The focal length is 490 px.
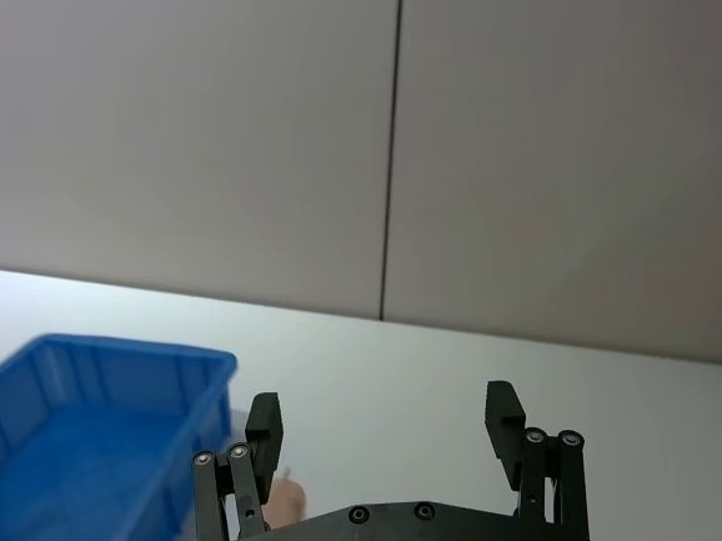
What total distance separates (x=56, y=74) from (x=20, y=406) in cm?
37.6

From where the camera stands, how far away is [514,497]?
1.222 feet

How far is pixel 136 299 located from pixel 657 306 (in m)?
0.609

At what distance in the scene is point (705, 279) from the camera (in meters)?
0.496

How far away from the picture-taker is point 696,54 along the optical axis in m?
0.421

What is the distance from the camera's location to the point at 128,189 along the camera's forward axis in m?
0.601

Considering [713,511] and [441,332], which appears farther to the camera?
[441,332]

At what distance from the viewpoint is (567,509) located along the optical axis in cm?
12.6

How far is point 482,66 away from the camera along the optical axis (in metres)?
0.465

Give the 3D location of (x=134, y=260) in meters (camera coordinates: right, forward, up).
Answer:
(-0.295, 0.644, 0.013)

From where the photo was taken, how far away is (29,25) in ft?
1.774

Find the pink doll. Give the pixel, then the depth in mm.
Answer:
(286, 501), 307 mm

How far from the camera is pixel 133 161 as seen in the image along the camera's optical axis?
1.919 ft

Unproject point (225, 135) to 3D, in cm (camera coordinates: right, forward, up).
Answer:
(-15.0, 54.8, 14.9)

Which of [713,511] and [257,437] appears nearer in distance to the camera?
[257,437]

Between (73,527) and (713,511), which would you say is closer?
(73,527)

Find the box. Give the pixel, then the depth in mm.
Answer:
(85, 427), 416 mm

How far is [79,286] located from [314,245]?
32.1 cm

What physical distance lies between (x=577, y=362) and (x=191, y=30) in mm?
539
